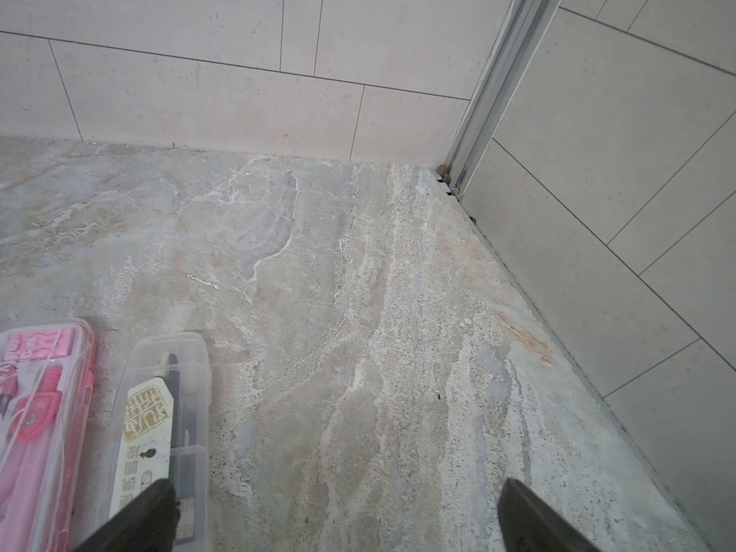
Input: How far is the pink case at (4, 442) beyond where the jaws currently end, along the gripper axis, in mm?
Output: about 44 millimetres
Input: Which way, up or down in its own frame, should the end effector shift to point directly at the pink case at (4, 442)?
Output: down
